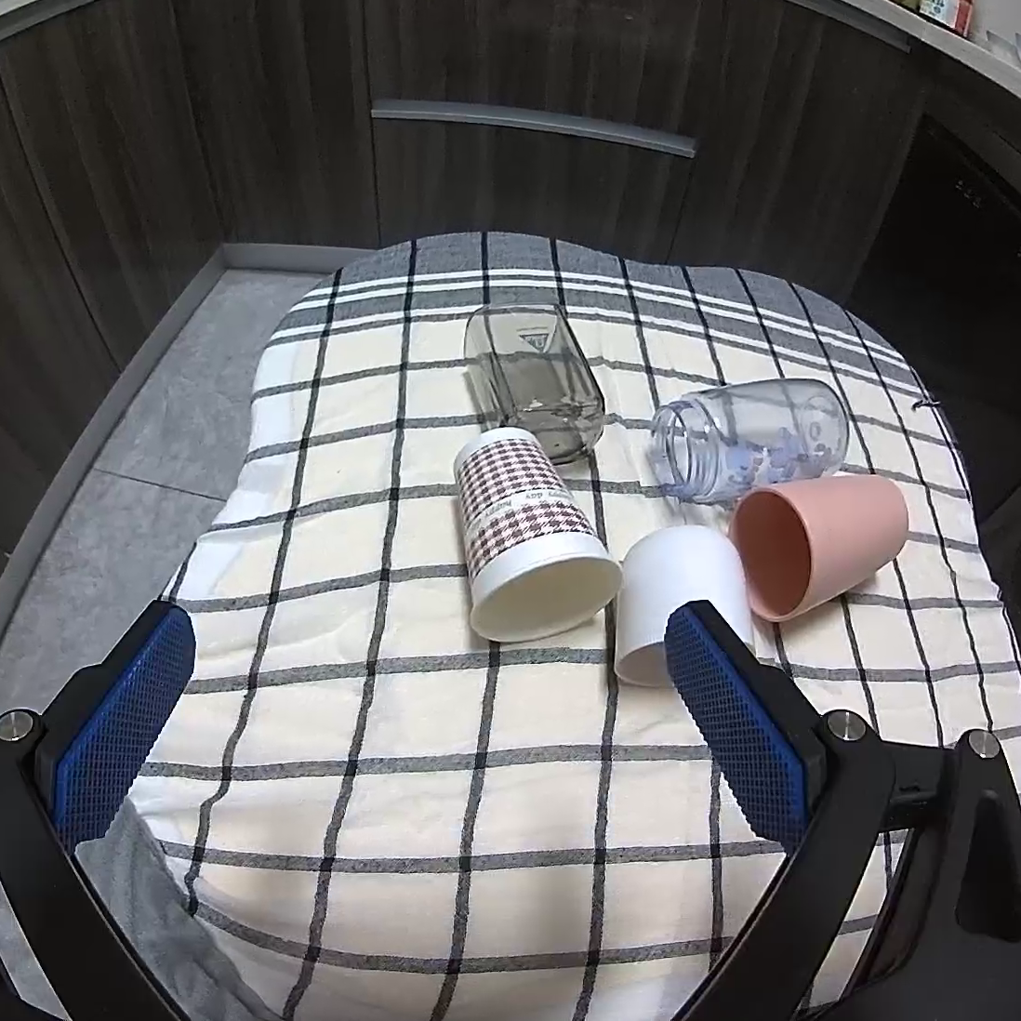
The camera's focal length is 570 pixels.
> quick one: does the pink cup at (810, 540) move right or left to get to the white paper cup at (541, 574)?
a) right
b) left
b)
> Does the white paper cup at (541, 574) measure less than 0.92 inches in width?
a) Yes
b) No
b)
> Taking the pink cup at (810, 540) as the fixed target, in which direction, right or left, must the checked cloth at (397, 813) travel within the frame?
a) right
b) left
a)
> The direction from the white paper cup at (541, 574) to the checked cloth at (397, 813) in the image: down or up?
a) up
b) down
b)
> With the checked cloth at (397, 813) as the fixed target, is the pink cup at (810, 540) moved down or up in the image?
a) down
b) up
a)
